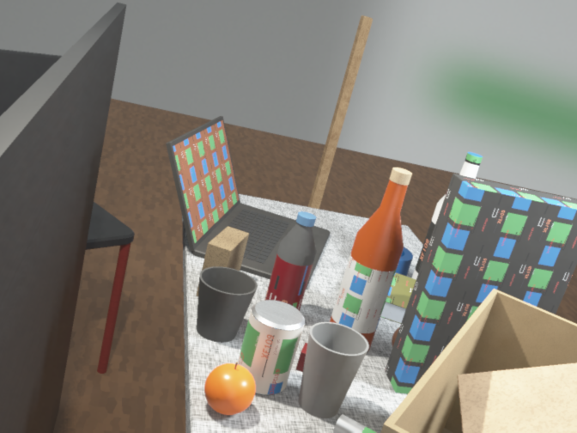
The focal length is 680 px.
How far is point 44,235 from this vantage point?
74.4 cm

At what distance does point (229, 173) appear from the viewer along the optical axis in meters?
1.53

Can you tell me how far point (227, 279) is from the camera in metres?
1.05

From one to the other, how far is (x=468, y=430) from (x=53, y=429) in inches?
54.44

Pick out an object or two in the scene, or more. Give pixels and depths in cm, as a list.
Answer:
- bottle (294, 263): 106.8 cm
- cup (221, 306): 97.9 cm

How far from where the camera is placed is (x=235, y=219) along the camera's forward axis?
1.47m

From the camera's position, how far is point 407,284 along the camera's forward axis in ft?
4.32

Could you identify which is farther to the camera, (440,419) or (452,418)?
(452,418)

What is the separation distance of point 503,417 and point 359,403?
300 millimetres

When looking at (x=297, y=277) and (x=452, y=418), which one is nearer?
(x=452, y=418)

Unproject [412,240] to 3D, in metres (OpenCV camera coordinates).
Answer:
(0.310, 0.061, 1.677)

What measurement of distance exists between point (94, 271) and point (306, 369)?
1.89 m

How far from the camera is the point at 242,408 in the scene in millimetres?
839

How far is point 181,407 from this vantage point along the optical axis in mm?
1981

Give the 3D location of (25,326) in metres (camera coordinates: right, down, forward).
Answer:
(-0.280, 0.117, 0.727)

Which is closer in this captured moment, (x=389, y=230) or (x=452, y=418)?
(x=452, y=418)

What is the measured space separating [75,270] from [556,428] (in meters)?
1.04

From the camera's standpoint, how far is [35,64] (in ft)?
6.29
